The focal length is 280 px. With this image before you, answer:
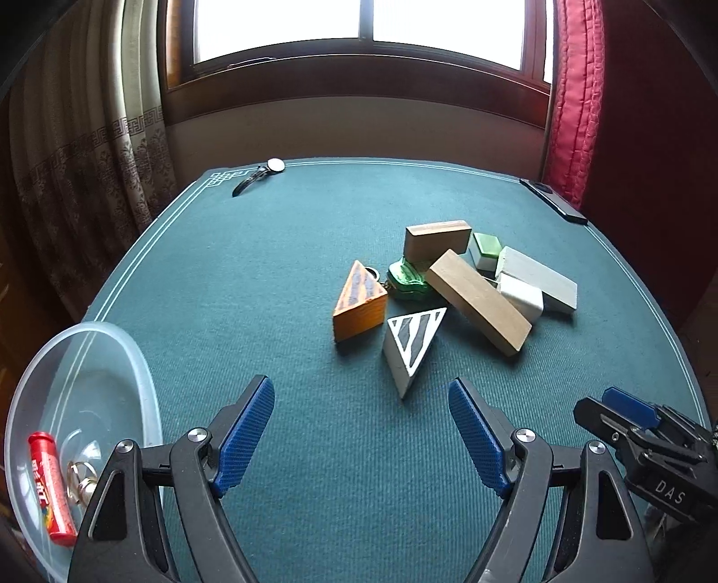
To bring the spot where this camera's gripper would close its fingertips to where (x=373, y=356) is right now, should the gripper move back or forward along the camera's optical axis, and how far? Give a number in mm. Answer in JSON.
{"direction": "forward", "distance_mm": 53}

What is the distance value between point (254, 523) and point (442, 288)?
196 mm

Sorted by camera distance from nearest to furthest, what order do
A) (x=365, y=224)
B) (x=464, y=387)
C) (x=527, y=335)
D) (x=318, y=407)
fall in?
(x=464, y=387)
(x=318, y=407)
(x=527, y=335)
(x=365, y=224)

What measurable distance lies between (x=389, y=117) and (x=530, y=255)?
19.85 inches

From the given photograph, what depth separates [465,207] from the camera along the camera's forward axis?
1.134 feet

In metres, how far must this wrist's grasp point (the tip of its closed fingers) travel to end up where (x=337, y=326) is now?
0.05

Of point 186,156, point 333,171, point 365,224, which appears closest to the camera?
point 365,224

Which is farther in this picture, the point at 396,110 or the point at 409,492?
the point at 396,110

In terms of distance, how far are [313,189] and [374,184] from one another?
9.1 centimetres

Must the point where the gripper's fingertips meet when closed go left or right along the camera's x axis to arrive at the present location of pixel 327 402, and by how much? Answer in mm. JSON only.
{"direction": "left", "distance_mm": 19}

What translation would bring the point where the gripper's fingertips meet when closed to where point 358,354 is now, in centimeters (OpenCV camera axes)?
(0.0, 0.0, 5.5)

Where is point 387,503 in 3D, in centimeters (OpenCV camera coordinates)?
(1.5, 10.7, 11.8)

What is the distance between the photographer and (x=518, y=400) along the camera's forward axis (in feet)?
0.52

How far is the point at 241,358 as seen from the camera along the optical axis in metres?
0.18

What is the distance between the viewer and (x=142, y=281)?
0.23 meters

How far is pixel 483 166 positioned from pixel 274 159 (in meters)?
0.55

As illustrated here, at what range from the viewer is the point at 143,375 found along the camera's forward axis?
4.96 inches

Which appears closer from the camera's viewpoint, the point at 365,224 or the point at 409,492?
the point at 409,492

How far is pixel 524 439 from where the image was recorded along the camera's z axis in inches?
2.67

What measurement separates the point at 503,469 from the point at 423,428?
3.63 inches

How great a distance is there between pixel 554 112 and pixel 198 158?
94.8 cm

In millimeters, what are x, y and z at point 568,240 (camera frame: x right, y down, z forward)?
(319, -96, 322)

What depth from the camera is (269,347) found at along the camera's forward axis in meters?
0.19

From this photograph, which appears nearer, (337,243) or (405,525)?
(405,525)

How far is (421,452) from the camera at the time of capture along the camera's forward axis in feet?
0.46

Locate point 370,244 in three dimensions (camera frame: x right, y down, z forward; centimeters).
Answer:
(1.2, -6.0, 27.4)

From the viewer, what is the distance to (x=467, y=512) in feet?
0.36
